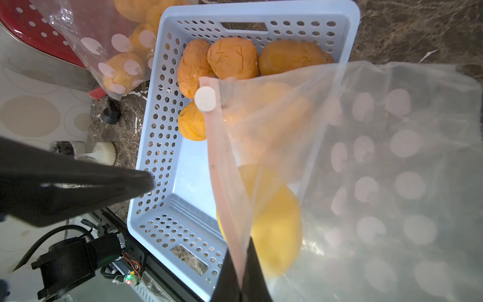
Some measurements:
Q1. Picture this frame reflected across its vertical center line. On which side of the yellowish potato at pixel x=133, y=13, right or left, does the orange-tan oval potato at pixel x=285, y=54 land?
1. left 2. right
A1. 1. left

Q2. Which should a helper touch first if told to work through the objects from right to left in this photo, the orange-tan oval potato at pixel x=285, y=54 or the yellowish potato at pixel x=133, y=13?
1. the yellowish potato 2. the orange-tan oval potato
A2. 2. the orange-tan oval potato

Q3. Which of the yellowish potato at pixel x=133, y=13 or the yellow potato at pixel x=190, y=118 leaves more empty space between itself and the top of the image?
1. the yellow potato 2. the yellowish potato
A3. 1. the yellow potato

